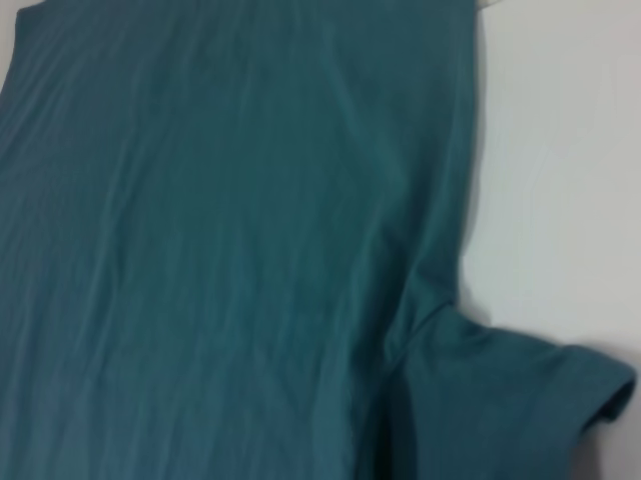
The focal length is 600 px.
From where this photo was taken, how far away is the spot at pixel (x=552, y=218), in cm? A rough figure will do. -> Approximately 25 cm.
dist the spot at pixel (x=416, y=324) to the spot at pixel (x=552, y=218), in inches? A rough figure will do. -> Around 3 in, point to point.
